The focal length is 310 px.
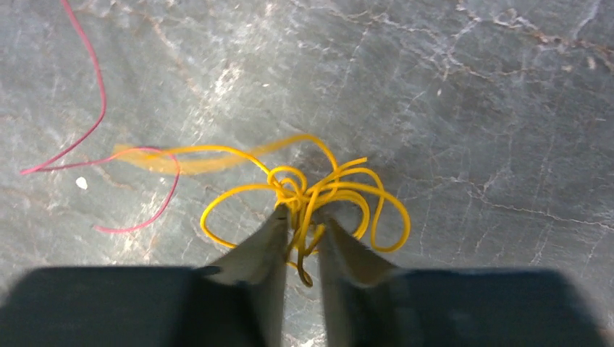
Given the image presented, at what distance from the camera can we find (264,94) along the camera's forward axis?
0.462ft

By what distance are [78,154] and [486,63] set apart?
0.681 feet

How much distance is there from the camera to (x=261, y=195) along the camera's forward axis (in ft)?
0.518

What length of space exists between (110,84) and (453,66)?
0.160 meters

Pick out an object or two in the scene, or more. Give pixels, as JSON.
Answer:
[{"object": "red-pink strand", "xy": [104, 108]}]

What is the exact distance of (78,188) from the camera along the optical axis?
183 mm

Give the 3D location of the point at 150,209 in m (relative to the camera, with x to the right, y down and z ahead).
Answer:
(-0.088, 0.020, 0.176)

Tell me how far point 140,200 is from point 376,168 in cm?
13.1

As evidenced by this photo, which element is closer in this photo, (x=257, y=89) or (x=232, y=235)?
(x=257, y=89)

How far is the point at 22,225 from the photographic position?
0.204 m

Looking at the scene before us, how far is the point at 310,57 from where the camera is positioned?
0.131 m

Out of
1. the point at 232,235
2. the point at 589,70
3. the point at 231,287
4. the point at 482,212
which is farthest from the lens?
the point at 232,235

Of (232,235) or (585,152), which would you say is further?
(232,235)

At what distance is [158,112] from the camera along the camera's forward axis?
155 millimetres

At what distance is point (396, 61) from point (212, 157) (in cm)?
9.6

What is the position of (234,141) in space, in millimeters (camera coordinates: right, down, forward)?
(-34, -16, 151)

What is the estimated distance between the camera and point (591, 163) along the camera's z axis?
0.122 metres

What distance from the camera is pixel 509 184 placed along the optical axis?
131 mm
